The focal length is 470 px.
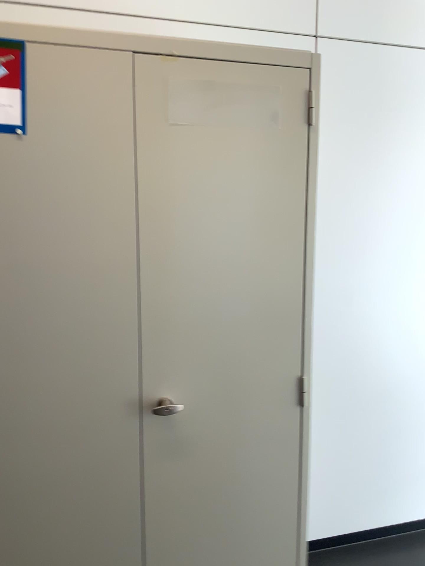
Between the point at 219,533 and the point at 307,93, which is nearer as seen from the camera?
the point at 307,93

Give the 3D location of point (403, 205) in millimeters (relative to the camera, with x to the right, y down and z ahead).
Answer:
(795, -318, 1980)

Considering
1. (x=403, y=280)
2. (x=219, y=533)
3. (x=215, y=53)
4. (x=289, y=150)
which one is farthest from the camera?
(x=403, y=280)

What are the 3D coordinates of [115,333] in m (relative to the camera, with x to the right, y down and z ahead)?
(-0.25, 0.14, 1.22)

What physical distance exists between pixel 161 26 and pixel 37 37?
661 millimetres

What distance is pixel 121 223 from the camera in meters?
1.19

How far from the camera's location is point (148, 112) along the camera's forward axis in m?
1.17

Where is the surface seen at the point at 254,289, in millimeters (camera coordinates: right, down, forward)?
(114, 23, 1308)

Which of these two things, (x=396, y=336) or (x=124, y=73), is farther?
(x=396, y=336)

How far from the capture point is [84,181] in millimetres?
1153

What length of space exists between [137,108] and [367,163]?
111cm

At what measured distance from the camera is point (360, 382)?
2035mm

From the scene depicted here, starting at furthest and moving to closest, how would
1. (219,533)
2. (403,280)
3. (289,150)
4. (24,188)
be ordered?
(403,280) > (219,533) > (289,150) > (24,188)

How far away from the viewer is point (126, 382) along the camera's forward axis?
1246 mm

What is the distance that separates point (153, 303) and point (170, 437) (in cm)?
38

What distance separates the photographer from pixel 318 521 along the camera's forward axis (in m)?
2.08

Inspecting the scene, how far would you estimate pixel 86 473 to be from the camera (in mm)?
1247

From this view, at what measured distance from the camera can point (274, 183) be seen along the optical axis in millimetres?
1282

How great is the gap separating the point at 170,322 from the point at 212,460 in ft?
1.38

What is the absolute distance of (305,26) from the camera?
69.6 inches

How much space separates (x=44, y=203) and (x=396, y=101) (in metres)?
1.49

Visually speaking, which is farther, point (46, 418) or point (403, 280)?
point (403, 280)

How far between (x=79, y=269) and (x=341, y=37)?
1.38 meters
